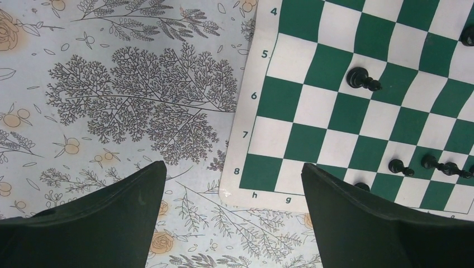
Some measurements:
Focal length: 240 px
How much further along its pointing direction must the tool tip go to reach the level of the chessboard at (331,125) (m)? 0.080 m
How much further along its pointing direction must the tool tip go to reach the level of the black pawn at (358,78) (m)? 0.101 m
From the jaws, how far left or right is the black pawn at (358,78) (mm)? Right by 113 mm
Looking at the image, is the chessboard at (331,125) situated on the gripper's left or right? Right
